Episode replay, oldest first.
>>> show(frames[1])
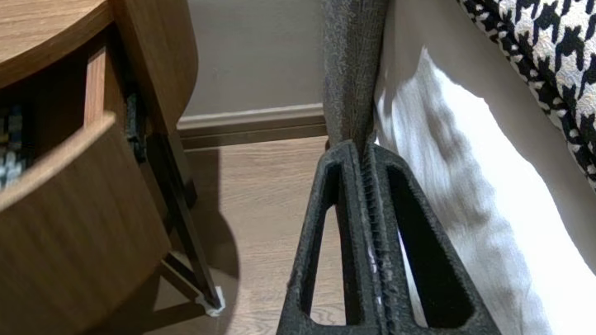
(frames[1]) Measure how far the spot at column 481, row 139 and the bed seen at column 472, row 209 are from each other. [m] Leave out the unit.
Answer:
0.044
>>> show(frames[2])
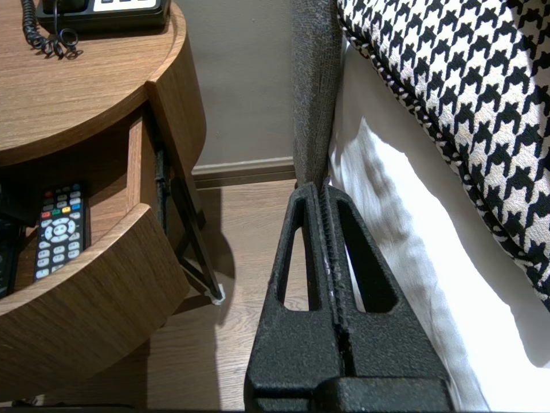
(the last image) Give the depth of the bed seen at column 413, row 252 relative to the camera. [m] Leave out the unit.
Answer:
0.308
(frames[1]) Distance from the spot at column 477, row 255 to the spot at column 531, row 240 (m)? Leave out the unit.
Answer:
0.044
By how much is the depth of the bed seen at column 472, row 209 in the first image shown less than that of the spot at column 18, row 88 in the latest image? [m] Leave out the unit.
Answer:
0.077
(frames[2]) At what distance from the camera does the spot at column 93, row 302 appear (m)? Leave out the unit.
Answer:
0.277
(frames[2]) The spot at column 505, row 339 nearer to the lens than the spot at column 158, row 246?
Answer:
Yes.
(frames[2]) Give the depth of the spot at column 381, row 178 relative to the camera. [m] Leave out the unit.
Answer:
0.361
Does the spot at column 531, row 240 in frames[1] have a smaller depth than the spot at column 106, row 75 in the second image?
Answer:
Yes.
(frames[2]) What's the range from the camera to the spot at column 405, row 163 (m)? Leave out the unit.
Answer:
0.333
